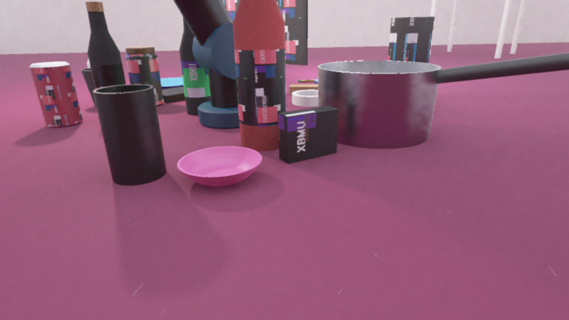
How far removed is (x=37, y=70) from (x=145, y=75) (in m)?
0.22

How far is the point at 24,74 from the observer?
154.1cm

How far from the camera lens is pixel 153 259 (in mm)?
286

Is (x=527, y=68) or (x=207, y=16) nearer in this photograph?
(x=527, y=68)

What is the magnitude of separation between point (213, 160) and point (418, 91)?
0.32 m

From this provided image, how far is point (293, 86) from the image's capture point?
3.138 feet

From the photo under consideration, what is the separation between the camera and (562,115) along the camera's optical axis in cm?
69.7

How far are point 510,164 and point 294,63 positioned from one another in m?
0.67

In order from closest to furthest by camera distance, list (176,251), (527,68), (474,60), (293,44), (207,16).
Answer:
(176,251)
(527,68)
(207,16)
(293,44)
(474,60)

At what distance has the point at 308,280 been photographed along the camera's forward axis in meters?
0.26

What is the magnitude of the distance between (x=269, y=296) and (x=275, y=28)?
0.36m

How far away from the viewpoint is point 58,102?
661mm

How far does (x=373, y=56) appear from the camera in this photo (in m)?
2.12

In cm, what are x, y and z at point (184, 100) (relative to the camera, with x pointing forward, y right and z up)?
(91.6, -26.9, 16.1)

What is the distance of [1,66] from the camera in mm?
1899

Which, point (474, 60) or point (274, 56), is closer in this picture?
point (274, 56)

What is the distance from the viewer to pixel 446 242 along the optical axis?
0.985ft

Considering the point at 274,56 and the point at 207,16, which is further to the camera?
the point at 207,16

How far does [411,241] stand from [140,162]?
0.32 meters

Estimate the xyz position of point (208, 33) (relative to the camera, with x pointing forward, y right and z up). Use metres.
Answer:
(0.602, -0.134, 0.222)

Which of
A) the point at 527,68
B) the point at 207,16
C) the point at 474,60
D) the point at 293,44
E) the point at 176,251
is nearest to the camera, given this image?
the point at 176,251

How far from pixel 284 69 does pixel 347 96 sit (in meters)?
0.10

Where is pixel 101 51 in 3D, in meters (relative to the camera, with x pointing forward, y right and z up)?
(0.668, -0.359, 0.212)
